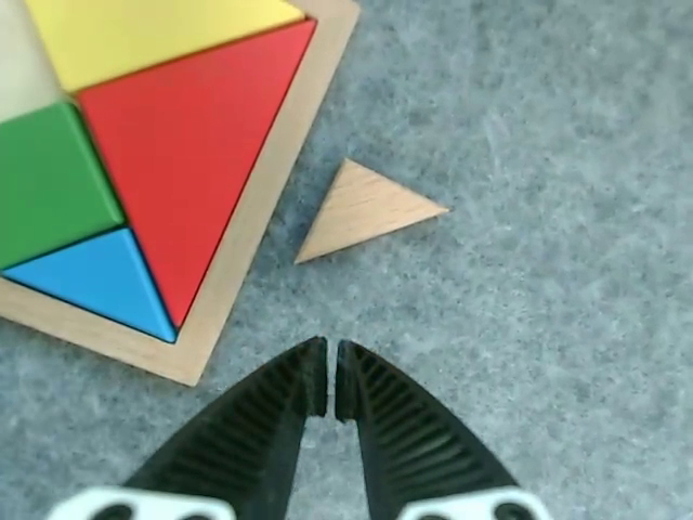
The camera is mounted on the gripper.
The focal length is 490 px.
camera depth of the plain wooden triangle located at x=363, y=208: 14.1 centimetres.
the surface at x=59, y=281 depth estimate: 13.4 centimetres.
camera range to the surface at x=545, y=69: 15.3 centimetres.
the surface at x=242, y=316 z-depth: 14.8 centimetres.
